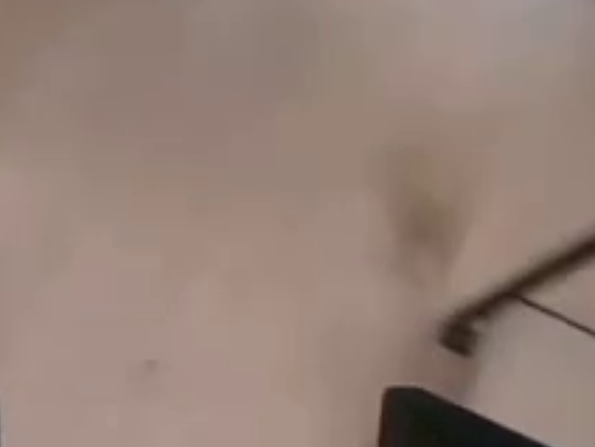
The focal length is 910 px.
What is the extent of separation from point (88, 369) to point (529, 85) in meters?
0.225

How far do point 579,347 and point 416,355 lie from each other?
59mm

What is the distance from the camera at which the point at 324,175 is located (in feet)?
1.244

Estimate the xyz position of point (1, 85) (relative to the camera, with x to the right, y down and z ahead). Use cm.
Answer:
(-11.9, -5.6, 35.6)

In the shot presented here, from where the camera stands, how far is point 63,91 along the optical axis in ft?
1.187

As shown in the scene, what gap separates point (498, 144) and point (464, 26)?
0.182 feet

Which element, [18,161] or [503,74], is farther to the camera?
[503,74]

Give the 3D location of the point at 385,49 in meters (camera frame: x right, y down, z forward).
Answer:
(0.035, -0.073, 0.407)

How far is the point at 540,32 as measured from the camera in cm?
43.1

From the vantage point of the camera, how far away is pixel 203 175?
1.198 feet

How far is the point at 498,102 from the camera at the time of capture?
413mm

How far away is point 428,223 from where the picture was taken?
0.385 m

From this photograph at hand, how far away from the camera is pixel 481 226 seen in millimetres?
391

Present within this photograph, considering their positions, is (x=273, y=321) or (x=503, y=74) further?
(x=503, y=74)

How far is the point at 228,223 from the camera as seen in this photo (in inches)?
14.21

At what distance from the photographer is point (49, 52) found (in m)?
0.366

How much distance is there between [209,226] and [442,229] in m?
0.095

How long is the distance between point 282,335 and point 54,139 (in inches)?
4.62

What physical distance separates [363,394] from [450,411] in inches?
10.04

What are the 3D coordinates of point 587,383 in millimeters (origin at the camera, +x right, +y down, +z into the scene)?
(95, 54, 329)
